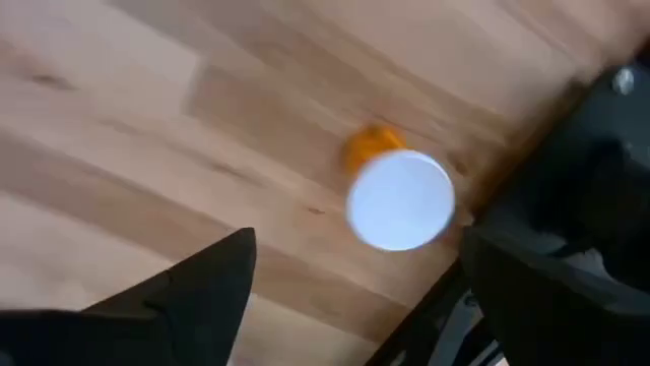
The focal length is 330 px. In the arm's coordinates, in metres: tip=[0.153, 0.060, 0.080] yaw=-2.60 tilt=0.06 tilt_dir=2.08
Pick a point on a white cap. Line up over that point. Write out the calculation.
White cap: pixel (400, 197)
Where the gripper would land: (357, 194)
Offset right in the picture ≈ 0.018 m
Offset up in the picture ≈ -0.003 m
Picture right, in the arm's axes = (cos(yaw), sin(yaw)) = (cos(-2.60), sin(-2.60)) = (-0.857, -0.516)
Picture up, in the arm's axes = (-sin(yaw), cos(yaw)) = (0.516, -0.857)
Move = offset right * picture right + offset up * picture up = 0.018 * (-0.857, -0.516) + (-0.003) * (0.516, -0.857) = (-0.017, -0.007) m
Target = tip + move = (0.153, 0.060) + (-0.017, -0.007) = (0.136, 0.053) m
Length of the move = sqrt((-0.017)^2 + (-0.007)^2) = 0.018 m
Lined up already (within 0.02 m)? 0.018 < 0.02, so yes
